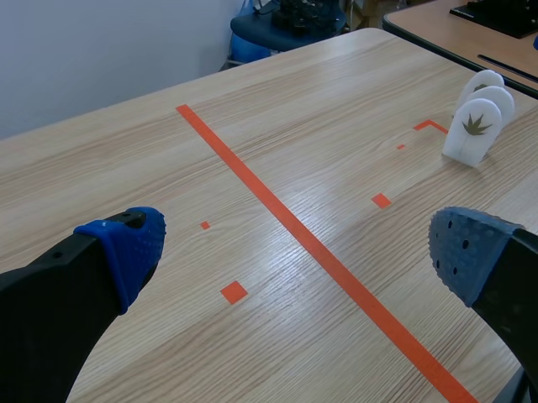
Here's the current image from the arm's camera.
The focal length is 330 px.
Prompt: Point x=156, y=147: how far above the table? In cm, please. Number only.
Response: 0.0

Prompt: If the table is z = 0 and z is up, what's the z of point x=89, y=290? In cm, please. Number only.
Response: 23.0

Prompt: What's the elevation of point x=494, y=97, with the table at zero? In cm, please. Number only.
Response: 8.6

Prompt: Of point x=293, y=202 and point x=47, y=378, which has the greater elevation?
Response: point x=47, y=378

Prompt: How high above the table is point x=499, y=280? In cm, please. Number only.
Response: 23.0

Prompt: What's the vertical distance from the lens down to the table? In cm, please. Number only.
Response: 30.5

